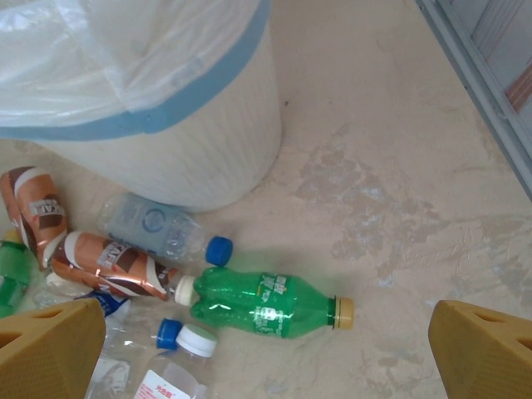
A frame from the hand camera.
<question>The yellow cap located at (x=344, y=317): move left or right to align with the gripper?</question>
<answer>Left</answer>
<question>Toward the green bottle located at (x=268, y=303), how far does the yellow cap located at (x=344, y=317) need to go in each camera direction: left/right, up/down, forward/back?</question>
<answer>Left 7.1 cm, up 1.4 cm, back 0.0 cm</answer>
